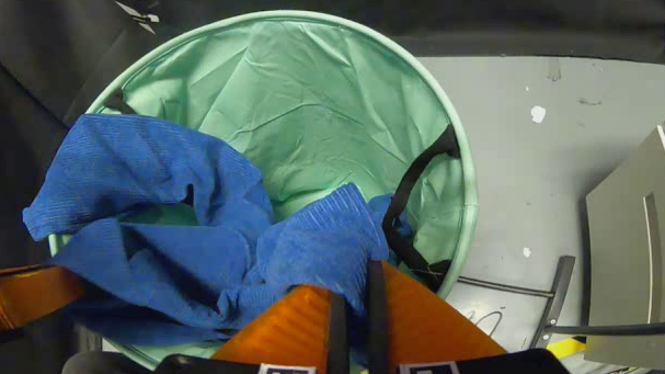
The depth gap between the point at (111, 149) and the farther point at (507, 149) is 21 inches.
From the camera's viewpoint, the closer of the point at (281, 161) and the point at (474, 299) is the point at (281, 161).
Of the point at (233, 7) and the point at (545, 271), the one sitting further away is the point at (233, 7).
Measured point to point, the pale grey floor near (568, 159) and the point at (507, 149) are 7 inches apart.
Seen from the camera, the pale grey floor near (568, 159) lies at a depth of 31 inches.
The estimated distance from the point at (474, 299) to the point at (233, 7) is 40 inches.
